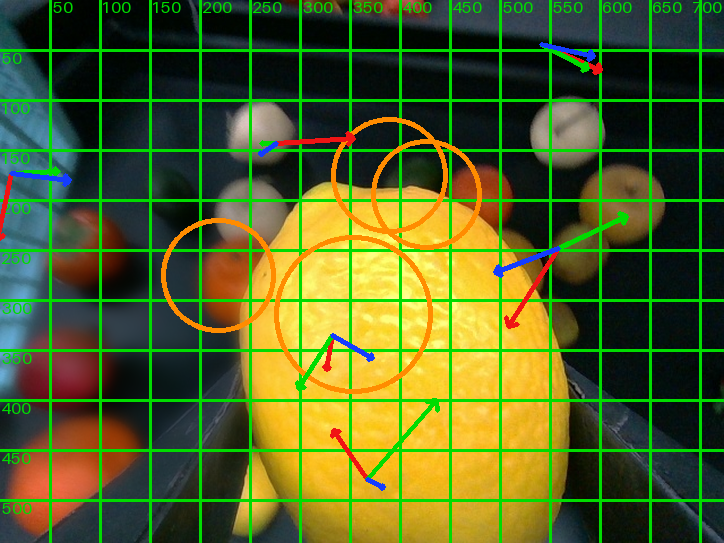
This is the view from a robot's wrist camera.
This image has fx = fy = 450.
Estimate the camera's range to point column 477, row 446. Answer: Maybe 7.0 cm.
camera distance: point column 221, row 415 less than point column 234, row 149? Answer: Yes.
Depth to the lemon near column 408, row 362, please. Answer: That's 7.1 cm.
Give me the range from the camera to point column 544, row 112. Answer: That's 58.0 cm.
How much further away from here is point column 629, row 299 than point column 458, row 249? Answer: Looks like 41.0 cm.
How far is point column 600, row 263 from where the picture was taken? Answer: I'd estimate 48.9 cm.
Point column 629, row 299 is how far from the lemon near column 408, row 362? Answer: roughly 50.7 cm
